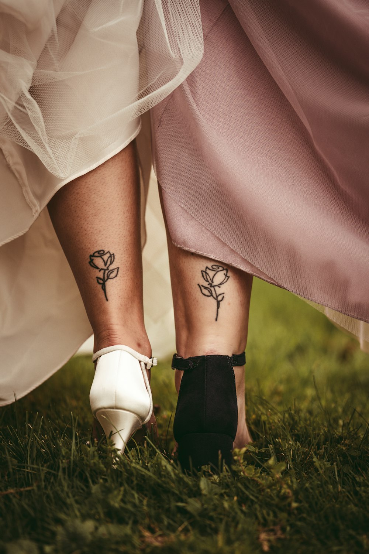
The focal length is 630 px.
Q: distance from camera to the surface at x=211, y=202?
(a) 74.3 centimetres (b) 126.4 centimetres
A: (a)
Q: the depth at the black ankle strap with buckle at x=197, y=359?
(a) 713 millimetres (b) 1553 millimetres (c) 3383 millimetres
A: (a)
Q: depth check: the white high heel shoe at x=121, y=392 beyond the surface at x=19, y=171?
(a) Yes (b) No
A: (b)
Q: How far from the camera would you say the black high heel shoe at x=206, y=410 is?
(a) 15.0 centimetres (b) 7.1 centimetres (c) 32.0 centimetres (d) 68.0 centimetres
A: (d)
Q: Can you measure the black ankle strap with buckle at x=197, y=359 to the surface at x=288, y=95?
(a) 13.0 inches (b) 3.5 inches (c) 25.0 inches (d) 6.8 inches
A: (a)
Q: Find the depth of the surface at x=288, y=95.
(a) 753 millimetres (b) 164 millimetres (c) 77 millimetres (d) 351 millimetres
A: (a)
